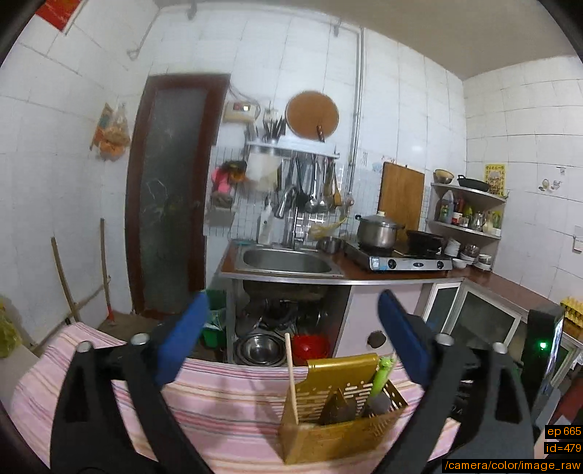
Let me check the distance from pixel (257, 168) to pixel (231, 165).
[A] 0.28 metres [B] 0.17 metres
[B] 0.17 metres
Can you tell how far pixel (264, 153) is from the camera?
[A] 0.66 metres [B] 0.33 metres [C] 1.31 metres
[C] 1.31 metres
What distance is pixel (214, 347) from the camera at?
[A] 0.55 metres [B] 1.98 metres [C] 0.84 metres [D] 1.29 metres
[D] 1.29 metres
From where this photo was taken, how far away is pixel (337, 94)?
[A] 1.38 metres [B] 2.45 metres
[A] 1.38 metres
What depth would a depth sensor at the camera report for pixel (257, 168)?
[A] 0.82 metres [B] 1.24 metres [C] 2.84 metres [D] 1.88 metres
[B] 1.24 metres
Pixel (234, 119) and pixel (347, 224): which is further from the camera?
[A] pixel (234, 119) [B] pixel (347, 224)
[B] pixel (347, 224)
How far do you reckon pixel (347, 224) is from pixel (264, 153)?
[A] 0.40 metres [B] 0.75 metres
[B] 0.75 metres
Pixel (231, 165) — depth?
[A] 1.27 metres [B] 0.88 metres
[A] 1.27 metres
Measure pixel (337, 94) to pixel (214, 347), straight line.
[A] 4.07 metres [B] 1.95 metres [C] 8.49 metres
[B] 1.95 metres
